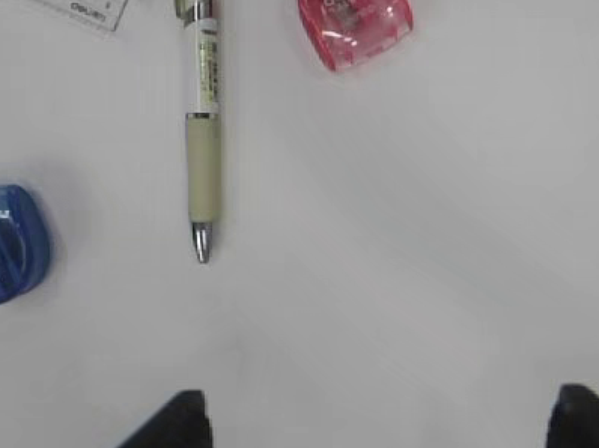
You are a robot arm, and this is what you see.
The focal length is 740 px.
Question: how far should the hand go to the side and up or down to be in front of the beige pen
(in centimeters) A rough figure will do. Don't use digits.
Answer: Six centimetres to the left, zero centimetres up.

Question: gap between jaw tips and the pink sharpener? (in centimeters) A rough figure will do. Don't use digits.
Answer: Eighteen centimetres.

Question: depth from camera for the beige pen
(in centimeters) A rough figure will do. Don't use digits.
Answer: Twenty-seven centimetres.

